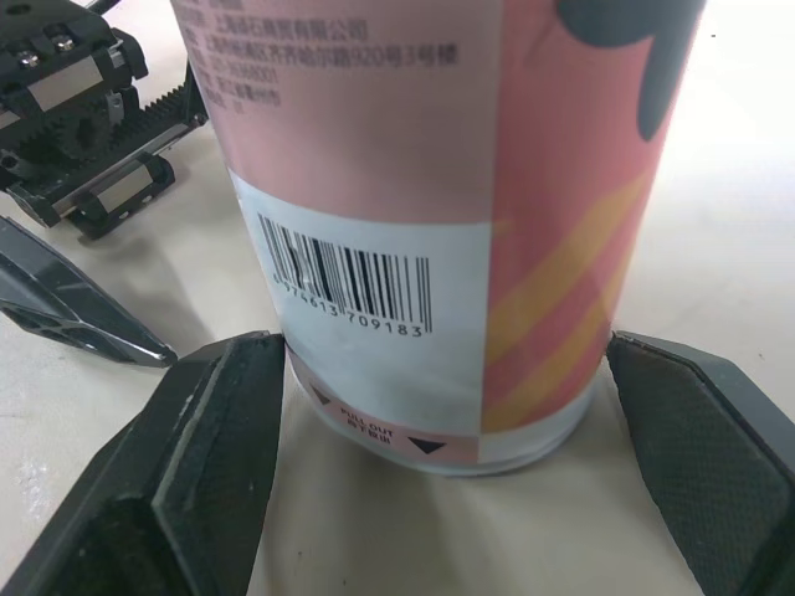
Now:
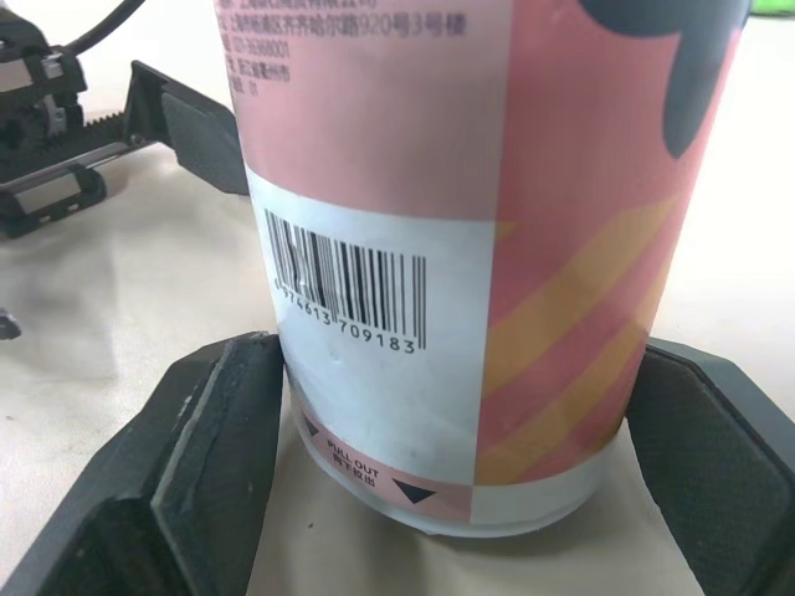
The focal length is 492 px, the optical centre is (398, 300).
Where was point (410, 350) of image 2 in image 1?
moved
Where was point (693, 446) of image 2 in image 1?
on the gripper
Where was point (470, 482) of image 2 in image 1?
moved
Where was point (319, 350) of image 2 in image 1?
moved
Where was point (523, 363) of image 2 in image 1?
moved
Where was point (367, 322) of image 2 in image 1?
moved
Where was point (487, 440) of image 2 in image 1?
moved
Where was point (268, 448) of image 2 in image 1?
on the gripper
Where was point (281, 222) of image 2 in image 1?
on the gripper
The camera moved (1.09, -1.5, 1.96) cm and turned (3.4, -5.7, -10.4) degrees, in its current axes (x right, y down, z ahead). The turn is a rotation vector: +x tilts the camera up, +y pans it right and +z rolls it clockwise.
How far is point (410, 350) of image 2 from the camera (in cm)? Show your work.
In image 1: it moved, so can't triangulate
Depth by eye ≈ 6.1 cm
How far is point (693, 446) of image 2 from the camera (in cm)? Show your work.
In image 1: it moves with the camera, so can't triangulate
Depth by eye ≈ 7.0 cm
